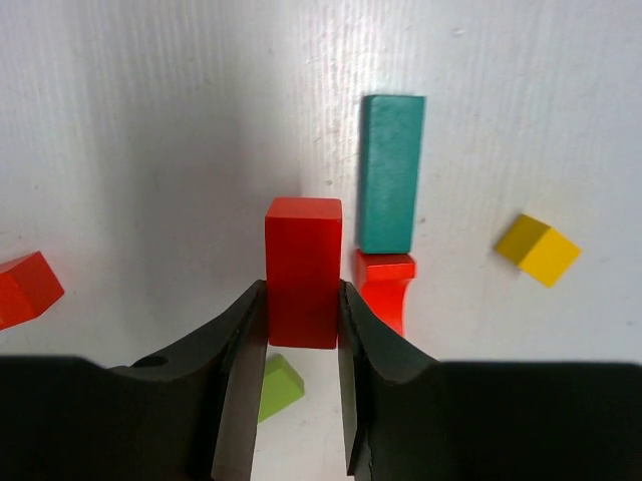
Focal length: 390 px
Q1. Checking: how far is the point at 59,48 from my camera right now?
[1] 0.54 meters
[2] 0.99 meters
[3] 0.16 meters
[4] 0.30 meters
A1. 3

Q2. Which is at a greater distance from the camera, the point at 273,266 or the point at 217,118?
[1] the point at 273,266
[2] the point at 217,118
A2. 2

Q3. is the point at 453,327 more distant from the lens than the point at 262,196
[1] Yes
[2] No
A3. 1

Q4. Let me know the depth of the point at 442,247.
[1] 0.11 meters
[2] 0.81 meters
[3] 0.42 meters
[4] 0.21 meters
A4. 4

